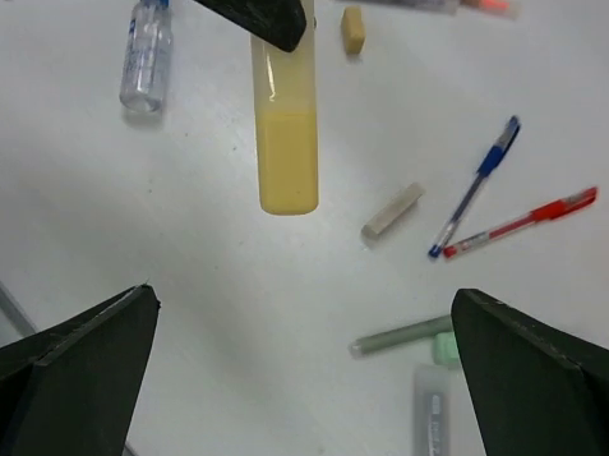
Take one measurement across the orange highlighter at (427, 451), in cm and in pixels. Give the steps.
Real size ≈ 2.3 cm
Endpoints: (415, 451), (448, 451)
Size in the image = 448 - 415 = 33 px
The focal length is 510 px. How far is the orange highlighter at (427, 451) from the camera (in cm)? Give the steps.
Distance from the camera = focal length × real size / size in the image = 510 × 2.3 / 33 = 35.5 cm
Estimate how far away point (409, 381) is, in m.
0.366
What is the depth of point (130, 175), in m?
0.385
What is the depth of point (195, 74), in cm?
41.4
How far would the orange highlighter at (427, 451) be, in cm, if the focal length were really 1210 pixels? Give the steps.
Distance from the camera = focal length × real size / size in the image = 1210 × 2.3 / 33 = 84.3 cm
